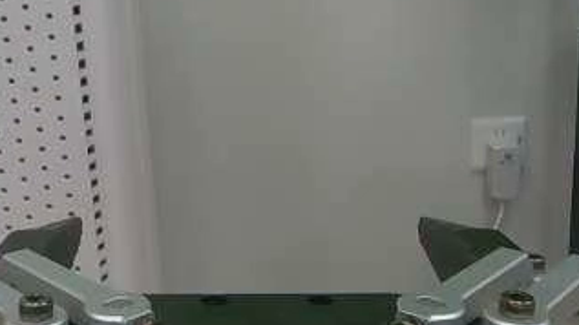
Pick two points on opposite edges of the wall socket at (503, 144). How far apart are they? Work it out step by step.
Physical size ~ 8.0 cm
Endpoints: (472, 144), (525, 144)
Size in pixels = 525 - 472 = 53 px
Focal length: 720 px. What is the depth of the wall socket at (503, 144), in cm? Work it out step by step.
Distance = focal length * physical size / size in pixels = 720 * 8.0 / 53 = 108.7 cm
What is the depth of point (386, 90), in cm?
109.3
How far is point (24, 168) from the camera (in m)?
0.558
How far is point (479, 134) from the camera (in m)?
1.105
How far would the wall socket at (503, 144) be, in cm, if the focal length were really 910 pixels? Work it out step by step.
Distance = focal length * physical size / size in pixels = 910 * 8.0 / 53 = 137.4 cm
